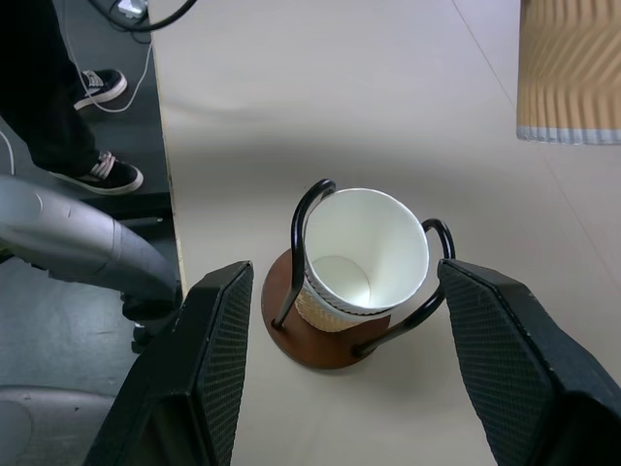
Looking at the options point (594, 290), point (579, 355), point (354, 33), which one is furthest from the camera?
point (354, 33)

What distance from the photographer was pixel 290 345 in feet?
0.97

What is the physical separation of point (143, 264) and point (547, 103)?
51.5 cm

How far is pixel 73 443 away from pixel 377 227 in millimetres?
367

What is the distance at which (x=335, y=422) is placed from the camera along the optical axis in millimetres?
282

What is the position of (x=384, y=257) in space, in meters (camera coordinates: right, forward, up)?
(0.056, 0.268, -0.017)

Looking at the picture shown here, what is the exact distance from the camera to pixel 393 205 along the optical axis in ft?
0.78

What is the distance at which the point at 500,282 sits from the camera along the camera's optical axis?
80mm

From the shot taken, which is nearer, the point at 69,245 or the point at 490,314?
the point at 490,314

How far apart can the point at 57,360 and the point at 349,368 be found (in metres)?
0.90

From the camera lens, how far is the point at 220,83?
1.298 feet

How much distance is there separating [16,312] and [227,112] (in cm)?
90.0

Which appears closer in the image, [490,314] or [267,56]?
[490,314]

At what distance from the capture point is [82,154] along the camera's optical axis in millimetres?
1002

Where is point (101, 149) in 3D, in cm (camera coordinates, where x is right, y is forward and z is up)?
(-62.5, 116.8, 25.8)

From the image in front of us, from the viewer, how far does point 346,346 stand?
30.0 cm

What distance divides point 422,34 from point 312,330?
41.0 cm

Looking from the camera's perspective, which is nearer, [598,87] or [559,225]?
[598,87]

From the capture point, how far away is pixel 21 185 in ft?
1.36

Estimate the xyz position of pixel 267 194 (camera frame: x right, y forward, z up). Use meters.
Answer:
(-0.034, 0.354, 0.035)

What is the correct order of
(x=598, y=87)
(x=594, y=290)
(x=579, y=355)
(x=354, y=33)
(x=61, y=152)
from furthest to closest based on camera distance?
(x=61, y=152), (x=354, y=33), (x=594, y=290), (x=598, y=87), (x=579, y=355)

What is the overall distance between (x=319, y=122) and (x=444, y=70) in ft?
0.63

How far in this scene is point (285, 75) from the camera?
417 mm
